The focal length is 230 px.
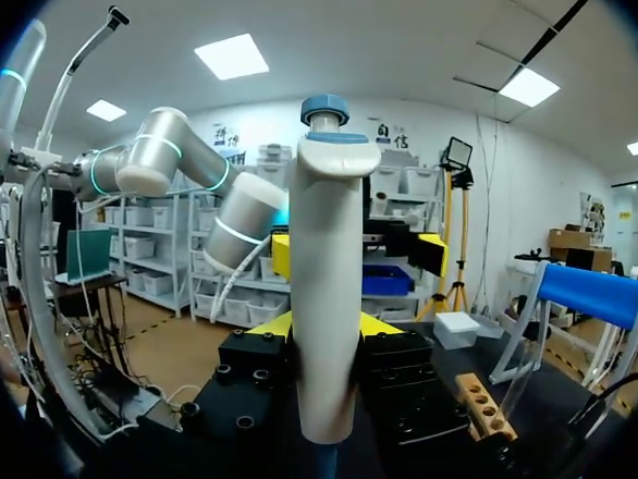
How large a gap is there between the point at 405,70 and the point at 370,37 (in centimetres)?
56.6

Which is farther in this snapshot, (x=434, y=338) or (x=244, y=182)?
(x=434, y=338)

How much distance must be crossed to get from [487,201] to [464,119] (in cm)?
106.8

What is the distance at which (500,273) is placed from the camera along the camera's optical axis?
215.0 cm

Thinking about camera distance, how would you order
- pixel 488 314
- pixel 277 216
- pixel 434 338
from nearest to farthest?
pixel 277 216 < pixel 434 338 < pixel 488 314

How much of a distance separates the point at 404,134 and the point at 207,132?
249.2 cm

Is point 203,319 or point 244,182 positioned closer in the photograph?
point 244,182

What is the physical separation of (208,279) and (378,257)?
5.722 ft

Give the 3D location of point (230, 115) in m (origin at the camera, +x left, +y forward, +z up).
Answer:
(1.173, 2.523, 1.590)

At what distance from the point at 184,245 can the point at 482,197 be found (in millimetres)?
3459

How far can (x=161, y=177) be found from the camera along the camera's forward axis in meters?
0.37

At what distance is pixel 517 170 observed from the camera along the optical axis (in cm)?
205.6

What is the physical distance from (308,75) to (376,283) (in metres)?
2.14

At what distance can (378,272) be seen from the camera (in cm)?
219.3

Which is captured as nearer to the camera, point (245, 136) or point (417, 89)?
point (417, 89)

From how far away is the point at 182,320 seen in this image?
2.05 metres

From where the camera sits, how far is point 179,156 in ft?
1.34

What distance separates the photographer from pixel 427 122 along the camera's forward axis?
2.21 meters

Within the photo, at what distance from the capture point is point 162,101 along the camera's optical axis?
7.026 ft

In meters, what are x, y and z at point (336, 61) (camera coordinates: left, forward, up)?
(-0.154, 1.688, 1.673)

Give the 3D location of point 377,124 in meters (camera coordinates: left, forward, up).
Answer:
(-0.647, 2.292, 1.285)

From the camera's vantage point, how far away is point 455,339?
0.50 metres

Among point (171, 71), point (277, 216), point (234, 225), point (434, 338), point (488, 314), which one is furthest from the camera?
point (488, 314)
